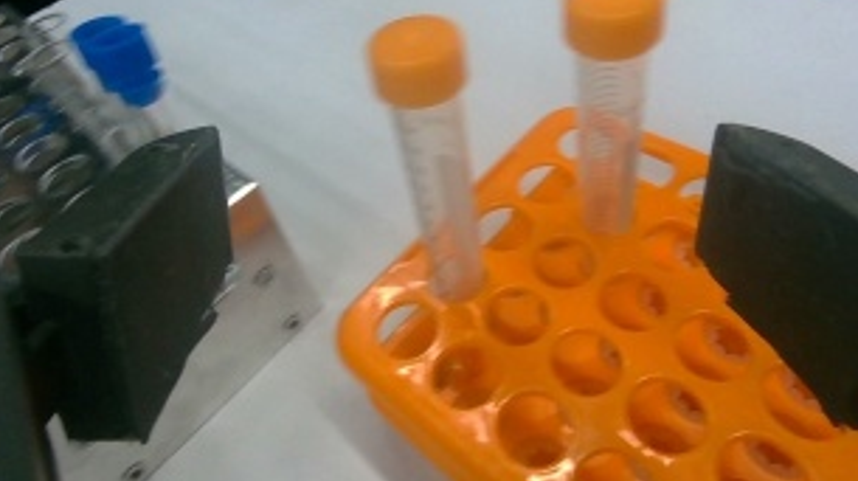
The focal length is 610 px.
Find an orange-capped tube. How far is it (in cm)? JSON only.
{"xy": [414, 46], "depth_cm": 12.7}
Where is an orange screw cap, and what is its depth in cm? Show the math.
Position in the image: (614, 4)
Endpoints: (566, 12), (662, 12)
Apparent size = 662 - 566 = 96 px
True size ~ 1.9 cm
Distance = focal length * true size / apparent size = 610 * 1.9 / 96 = 12.1 cm
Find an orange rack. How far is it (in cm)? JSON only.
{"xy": [586, 386], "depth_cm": 15.5}
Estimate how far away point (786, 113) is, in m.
0.266
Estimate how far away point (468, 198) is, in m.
0.157
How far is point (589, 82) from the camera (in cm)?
14.0
